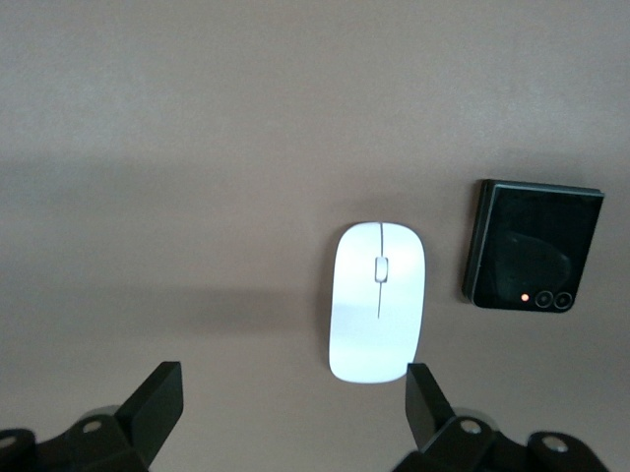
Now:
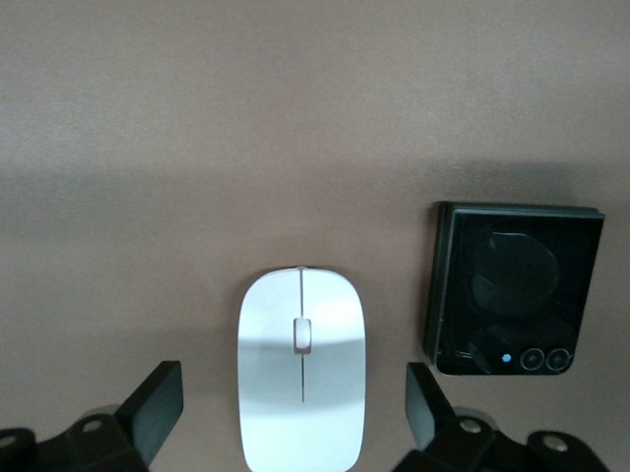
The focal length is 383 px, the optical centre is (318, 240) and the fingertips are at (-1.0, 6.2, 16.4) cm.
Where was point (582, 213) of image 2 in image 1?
[588, 192]
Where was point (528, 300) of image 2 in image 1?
[543, 255]
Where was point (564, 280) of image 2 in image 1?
[571, 242]
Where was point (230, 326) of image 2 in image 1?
[324, 264]
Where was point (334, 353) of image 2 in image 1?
[402, 284]
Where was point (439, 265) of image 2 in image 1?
[480, 225]
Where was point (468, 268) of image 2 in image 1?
[500, 229]
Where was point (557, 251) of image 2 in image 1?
[567, 219]
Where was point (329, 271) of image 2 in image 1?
[401, 225]
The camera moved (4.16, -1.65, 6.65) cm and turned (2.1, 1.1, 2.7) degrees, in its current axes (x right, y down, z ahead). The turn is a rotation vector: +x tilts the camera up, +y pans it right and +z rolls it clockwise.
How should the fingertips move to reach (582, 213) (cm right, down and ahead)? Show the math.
Same point in image 1: (588, 192)
Lens distortion: small
Corrected for the turn = (588, 192) rotated by (-2.1, -1.1, -2.7) degrees = (574, 194)
Shift in y = 194 - 213 = -19 px
Pixels from centre = 194 - 240 = -46 px
Depth = (focal length * move down - pixels from centre * move ahead) / shift = (383 * (-1.65) - (-46) * 6.65) / (-19) = (-631.95 - (-305.9)) / (-19) = -326.05 / (-19) = 17.2 cm
Right of the camera = (x - centre x) * depth / focal length = (582 - 318) * 17.2 / 383 = 11.9 cm
Down from the camera = (y - centre y) * depth / focal length = (213 - 240) * 17.2 / 383 = -1.2 cm
Offset = (right, down, depth) - fingertips = (11.9, -1.2, 17.2) - (-1.0, 6.2, 16.4) = (12.9, -7.4, 0.8) cm
If I closed now, would that point be between the fingertips? no
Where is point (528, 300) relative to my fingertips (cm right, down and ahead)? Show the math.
Same point in image 1: (543, 255)
Lens distortion: small
Corrected for the turn = (543, 255) rotated by (-2.1, -1.1, -2.7) degrees = (534, 258)
Shift in y = 258 - 300 = -42 px
Pixels from centre = 258 - 240 = 18 px
Depth = (focal length * move down - pixels from centre * move ahead) / shift = (383 * (-1.65) - 18 * 6.65) / (-42) = (-631.95 - 119.7) / (-42) = -751.65 / (-42) = 17.9 cm
Right of the camera = (x - centre x) * depth / focal length = (528 - 318) * 17.9 / 383 = 9.8 cm
Down from the camera = (y - centre y) * depth / focal length = (300 - 240) * 17.9 / 383 = 2.8 cm
Offset = (right, down, depth) - fingertips = (9.8, 2.8, 17.9) - (-1.0, 6.2, 16.4) = (10.8, -3.4, 1.5) cm
If I closed now, would that point be between the fingertips? no
